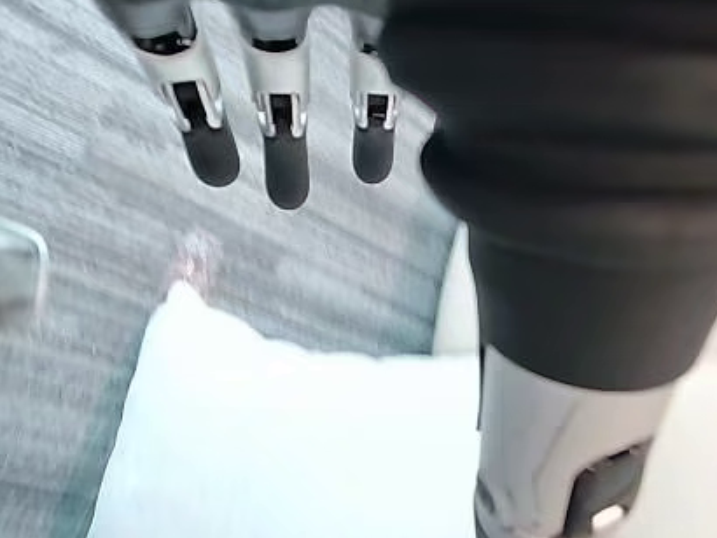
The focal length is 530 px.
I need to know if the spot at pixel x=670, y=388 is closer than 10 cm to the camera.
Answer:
Yes.
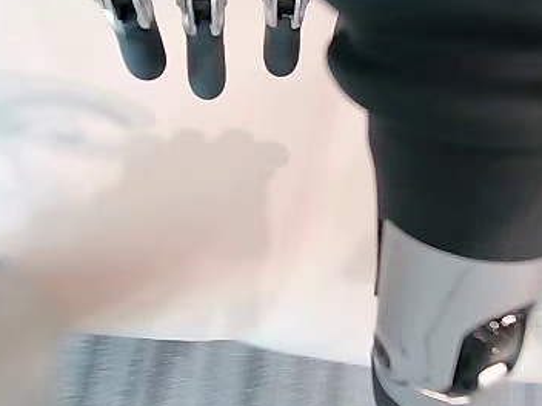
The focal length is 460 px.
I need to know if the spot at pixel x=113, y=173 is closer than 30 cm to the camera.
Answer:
Yes.
